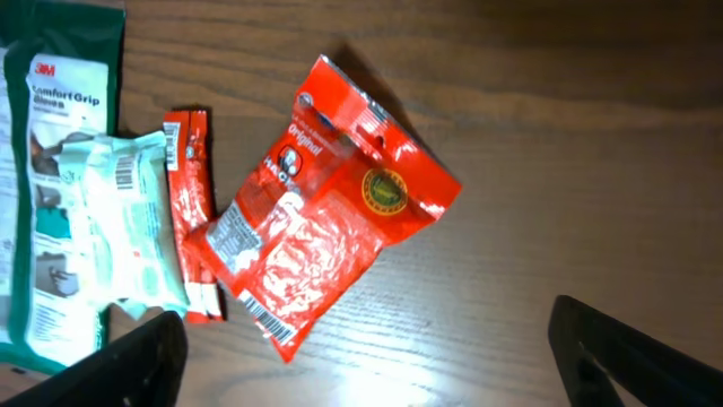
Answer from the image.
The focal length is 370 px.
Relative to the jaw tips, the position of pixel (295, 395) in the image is lower.
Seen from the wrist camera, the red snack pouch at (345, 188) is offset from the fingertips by 8 mm to the left.
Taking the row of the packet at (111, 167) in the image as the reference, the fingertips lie below it.
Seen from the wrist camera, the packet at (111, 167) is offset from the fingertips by 169 mm to the left.
